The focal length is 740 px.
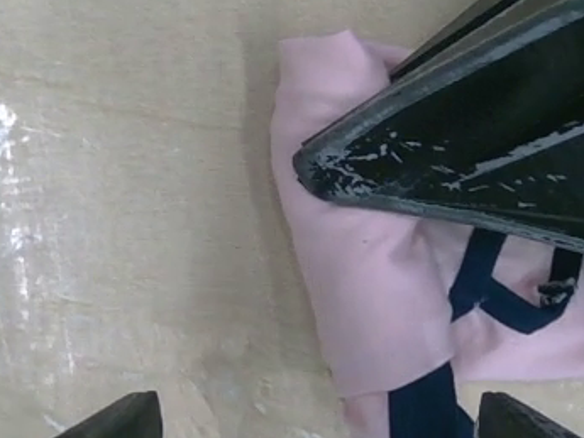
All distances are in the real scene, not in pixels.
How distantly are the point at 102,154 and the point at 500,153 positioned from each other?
0.322 feet

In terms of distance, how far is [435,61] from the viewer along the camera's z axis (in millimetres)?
147

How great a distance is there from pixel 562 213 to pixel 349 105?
0.054 m

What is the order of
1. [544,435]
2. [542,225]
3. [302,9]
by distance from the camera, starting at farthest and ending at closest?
1. [302,9]
2. [542,225]
3. [544,435]

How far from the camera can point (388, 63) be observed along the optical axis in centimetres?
18.3

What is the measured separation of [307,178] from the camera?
16.8 cm

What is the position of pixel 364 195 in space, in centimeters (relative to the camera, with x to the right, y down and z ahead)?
(1.7, -0.5, 16.5)

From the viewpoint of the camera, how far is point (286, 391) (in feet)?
0.660

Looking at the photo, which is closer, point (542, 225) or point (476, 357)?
point (542, 225)

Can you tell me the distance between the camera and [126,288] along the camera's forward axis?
0.194 m

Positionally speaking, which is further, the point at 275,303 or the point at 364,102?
the point at 275,303

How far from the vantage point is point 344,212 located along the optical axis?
0.170 metres

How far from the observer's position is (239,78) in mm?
186

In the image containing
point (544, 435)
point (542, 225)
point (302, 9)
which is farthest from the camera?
point (302, 9)

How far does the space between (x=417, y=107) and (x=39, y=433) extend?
133 millimetres

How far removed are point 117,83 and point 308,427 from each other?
4.12 inches

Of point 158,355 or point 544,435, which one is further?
point 158,355

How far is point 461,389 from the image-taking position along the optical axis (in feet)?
0.670

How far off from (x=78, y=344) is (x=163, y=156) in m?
0.055

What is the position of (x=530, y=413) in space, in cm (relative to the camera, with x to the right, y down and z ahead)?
(3.9, 3.2, 11.9)

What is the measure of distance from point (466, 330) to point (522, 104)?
7.4 cm

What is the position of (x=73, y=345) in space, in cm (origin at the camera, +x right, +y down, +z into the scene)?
(-5.7, 3.3, 19.6)

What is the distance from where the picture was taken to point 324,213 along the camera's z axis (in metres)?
0.172
